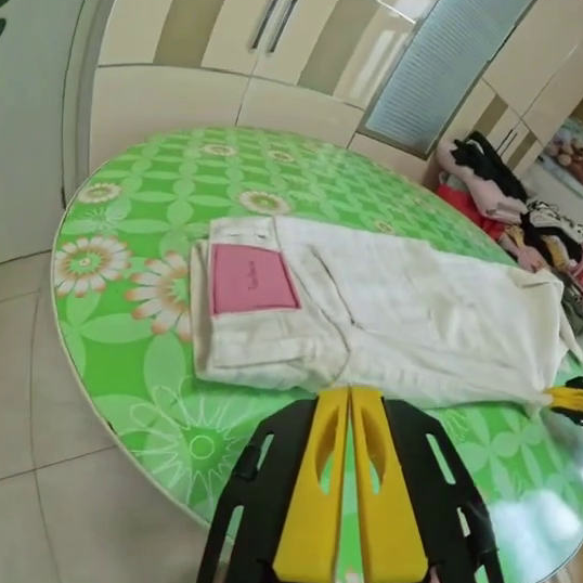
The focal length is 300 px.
Please report the distance between the lens and the spot at 255,149. Give it in centimetres.
75.9 cm

Which one is more distant from the lens: the spot at 215,140 or the spot at 173,258?
the spot at 215,140

The spot at 95,469 — depth (centimetres)?
83.7 cm

I want the depth gap: how far behind the spot at 190,354 is the spot at 346,197 (centimetres)?
41.1 cm

Estimate how far the spot at 190,354 lies from the spot at 346,197 in the physical scene. Give it in centimetres.
53.0 cm

